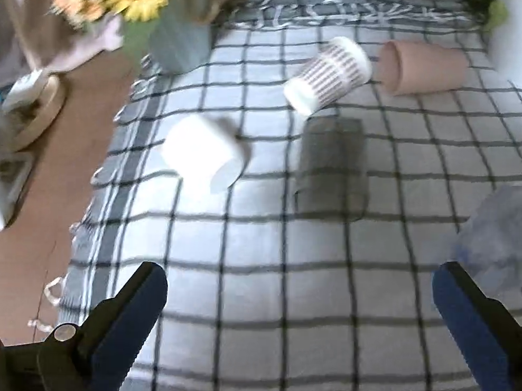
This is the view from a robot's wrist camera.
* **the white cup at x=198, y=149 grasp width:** 8.5 centimetres
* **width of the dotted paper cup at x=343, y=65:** 5.9 centimetres
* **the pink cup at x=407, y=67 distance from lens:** 36.2 centimetres
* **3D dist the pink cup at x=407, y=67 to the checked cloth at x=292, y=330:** 31.3 centimetres
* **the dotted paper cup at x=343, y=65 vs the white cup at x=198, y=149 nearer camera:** The white cup
